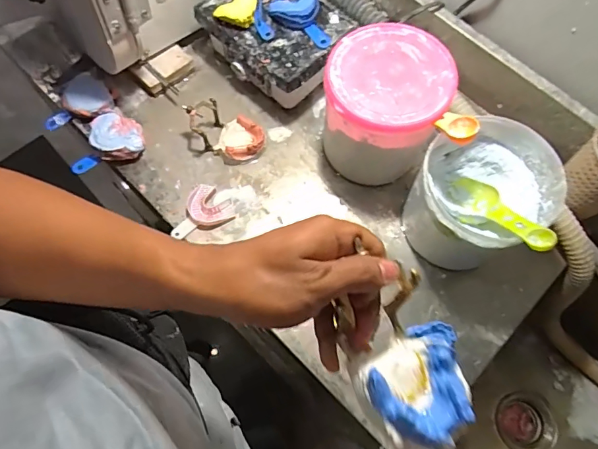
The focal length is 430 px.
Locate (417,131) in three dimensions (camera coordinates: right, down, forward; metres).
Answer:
(0.140, -0.111, 0.512)

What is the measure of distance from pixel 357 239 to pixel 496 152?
35.4 cm

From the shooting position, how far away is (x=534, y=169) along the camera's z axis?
21.25 inches

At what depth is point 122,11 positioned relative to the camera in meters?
0.53

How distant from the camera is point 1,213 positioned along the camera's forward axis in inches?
12.52

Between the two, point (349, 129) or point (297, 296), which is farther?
point (349, 129)

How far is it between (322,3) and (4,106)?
1490 mm

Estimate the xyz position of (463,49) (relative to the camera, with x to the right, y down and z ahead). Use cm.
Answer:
(25.1, -26.8, 65.8)

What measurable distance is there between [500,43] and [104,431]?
2.206ft

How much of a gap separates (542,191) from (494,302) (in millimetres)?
167

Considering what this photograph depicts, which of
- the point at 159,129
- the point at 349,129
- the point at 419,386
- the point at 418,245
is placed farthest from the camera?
the point at 159,129

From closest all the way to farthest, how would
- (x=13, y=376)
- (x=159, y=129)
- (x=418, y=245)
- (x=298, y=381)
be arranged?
(x=13, y=376)
(x=418, y=245)
(x=159, y=129)
(x=298, y=381)

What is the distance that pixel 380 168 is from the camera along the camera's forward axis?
65.9 cm

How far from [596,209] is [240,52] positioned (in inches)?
21.69

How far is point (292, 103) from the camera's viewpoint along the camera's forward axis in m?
0.69

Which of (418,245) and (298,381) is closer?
(418,245)

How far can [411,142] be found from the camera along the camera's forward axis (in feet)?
1.73

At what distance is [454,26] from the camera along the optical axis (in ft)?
2.10

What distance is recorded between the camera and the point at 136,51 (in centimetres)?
61.3

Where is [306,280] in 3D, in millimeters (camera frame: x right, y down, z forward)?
(5, 34, 259)

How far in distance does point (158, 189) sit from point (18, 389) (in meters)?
0.43

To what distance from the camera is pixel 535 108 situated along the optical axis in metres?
0.62
